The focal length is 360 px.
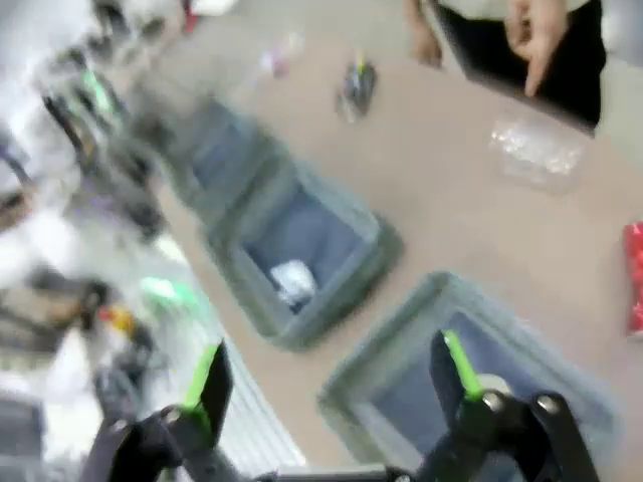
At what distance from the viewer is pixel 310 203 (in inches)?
23.50

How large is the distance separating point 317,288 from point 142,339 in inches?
26.38

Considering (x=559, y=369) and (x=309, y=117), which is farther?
(x=309, y=117)

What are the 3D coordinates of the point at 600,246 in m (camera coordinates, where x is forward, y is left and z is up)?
(0.349, -0.337, 0.003)

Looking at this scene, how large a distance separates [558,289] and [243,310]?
415 mm

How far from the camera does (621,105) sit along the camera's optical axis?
1.023 m

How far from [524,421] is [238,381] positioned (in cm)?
73.5

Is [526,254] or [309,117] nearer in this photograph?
[526,254]

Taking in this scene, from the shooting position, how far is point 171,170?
808mm

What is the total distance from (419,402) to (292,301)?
0.237 meters

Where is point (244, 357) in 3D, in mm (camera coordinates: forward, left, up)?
(574, 120, -178)

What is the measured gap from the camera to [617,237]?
1.110ft

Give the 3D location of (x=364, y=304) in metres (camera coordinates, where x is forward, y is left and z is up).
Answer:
(0.495, -0.062, -0.076)

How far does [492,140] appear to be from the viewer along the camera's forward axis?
46.9cm

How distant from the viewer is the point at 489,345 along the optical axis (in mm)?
384

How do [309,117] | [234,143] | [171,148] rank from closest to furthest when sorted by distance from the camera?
[309,117]
[234,143]
[171,148]

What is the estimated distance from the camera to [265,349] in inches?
21.89

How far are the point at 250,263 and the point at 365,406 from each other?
0.312 metres

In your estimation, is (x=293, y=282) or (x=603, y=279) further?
(x=293, y=282)

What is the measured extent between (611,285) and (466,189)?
23.3 cm

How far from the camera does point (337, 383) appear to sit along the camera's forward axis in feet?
1.399

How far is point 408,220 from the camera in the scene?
50.3 centimetres

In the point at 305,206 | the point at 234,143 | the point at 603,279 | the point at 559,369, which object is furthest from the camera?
the point at 234,143
